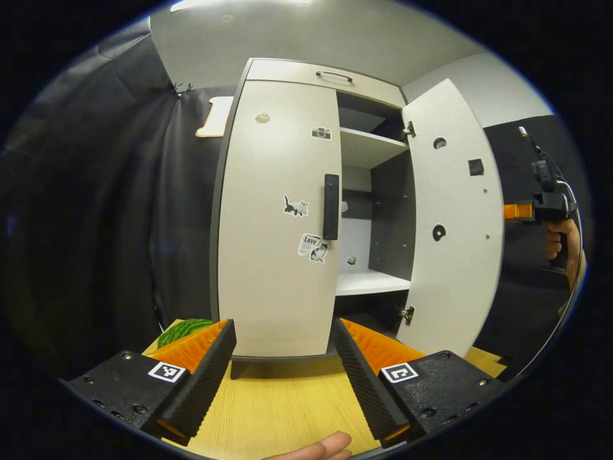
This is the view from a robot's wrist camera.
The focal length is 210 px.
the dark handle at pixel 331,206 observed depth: 37.4cm
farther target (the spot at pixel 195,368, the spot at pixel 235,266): the spot at pixel 235,266
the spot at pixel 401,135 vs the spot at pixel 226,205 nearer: the spot at pixel 226,205
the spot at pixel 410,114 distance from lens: 44.2cm
